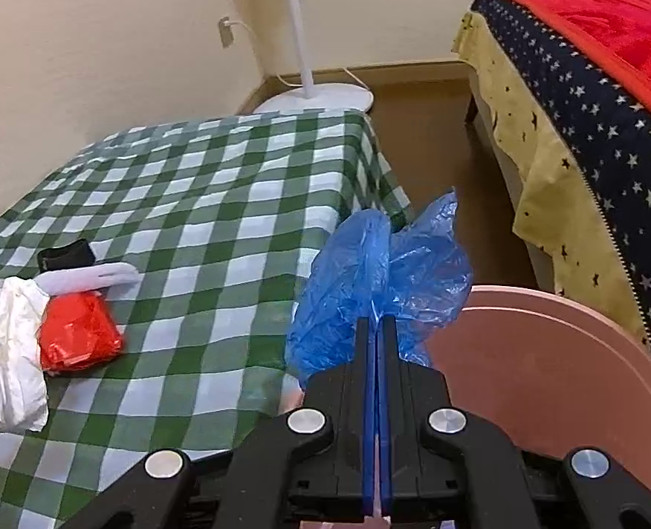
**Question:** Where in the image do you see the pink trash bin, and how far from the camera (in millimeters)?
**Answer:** (635,389), 246 mm

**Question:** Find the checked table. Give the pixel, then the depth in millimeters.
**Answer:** (227,194), 454 mm

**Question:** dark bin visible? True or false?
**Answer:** False.

